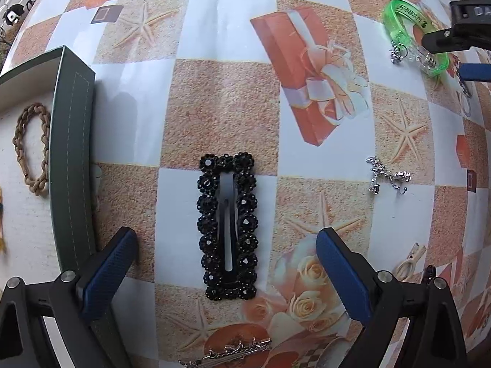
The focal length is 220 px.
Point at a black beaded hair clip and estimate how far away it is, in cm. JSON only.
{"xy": [224, 195], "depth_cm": 11.1}
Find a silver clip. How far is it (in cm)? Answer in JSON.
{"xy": [231, 353], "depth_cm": 10.1}
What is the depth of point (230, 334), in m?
0.11
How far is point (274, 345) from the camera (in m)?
0.10
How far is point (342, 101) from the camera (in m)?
0.12
